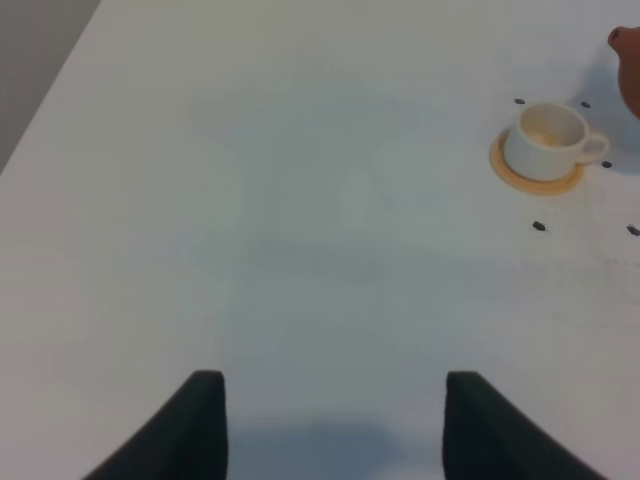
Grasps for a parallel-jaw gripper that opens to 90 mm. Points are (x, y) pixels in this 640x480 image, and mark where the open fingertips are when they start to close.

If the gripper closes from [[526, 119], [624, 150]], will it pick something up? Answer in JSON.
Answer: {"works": false, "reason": "slips"}

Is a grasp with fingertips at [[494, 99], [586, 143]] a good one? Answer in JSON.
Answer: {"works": false, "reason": "slips"}

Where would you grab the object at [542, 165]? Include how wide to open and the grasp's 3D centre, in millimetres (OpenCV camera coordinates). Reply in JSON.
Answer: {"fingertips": [[491, 138], [592, 168]], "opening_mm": 74, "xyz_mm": [160, -67, 453]}

